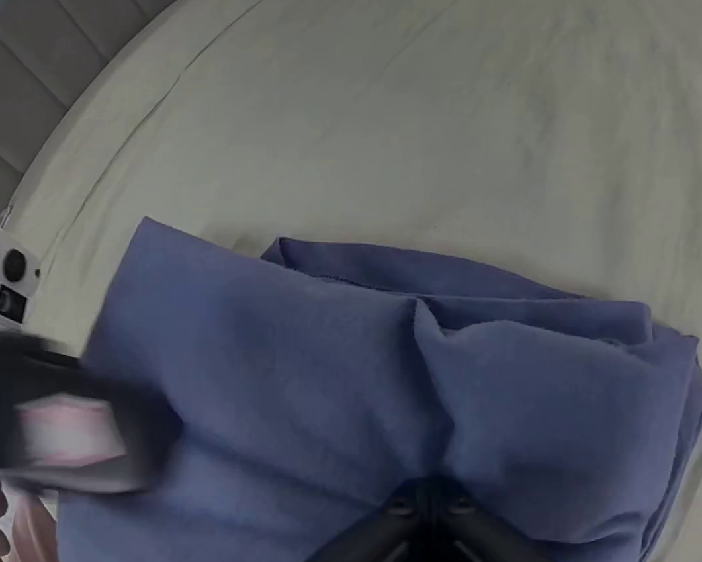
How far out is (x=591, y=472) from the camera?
7.9 centimetres

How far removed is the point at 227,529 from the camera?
12.5cm

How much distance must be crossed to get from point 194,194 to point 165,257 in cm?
7.6

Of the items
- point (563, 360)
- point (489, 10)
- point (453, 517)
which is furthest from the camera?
point (489, 10)

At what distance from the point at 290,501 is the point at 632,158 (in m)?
0.200

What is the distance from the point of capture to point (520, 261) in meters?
0.128

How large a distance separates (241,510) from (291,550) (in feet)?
0.082

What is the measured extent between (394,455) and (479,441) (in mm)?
29

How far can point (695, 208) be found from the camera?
0.358 ft

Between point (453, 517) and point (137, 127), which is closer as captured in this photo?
point (453, 517)

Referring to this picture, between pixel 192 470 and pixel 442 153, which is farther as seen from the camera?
pixel 442 153

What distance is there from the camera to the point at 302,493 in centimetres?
12.1

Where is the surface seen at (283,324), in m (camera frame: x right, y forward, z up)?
(-0.024, 0.130, -0.015)

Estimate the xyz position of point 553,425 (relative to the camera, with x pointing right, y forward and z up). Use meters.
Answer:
(0.056, 0.088, -0.040)

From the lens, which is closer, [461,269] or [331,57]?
[461,269]

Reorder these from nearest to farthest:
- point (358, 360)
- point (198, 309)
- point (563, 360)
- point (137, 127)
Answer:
1. point (563, 360)
2. point (358, 360)
3. point (198, 309)
4. point (137, 127)

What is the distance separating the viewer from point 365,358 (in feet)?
0.385

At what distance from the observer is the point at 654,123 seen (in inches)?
5.22

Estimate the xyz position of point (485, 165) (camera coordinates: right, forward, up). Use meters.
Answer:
(0.057, 0.153, 0.052)

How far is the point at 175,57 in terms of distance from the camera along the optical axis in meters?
0.391

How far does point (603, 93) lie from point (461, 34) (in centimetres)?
10.2

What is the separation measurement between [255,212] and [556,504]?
0.180 metres

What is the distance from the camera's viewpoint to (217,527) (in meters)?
0.127
